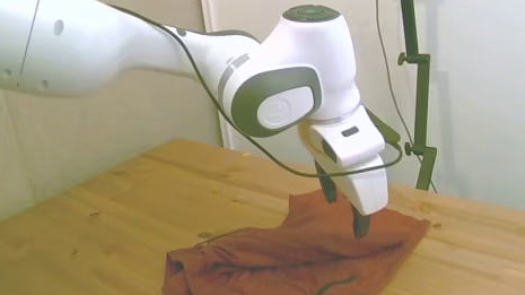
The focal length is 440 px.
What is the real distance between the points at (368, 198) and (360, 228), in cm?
11.4
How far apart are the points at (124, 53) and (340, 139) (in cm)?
27.4
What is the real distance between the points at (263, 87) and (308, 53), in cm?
6.7
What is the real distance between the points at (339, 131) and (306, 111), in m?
0.067
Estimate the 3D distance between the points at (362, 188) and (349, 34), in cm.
18.6
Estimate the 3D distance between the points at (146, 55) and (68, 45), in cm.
15.2
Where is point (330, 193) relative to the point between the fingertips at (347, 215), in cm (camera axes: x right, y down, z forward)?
-2.1, -2.7, 2.5
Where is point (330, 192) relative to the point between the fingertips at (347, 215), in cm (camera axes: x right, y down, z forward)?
-2.2, -3.0, 2.4
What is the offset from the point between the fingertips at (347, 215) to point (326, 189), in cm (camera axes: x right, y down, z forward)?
-2.8, -3.6, 1.9
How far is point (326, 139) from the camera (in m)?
0.548
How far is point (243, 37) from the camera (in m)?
0.592
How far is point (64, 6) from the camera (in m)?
0.393
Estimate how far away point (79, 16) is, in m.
0.397
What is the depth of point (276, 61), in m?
0.499
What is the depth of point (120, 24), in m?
0.438
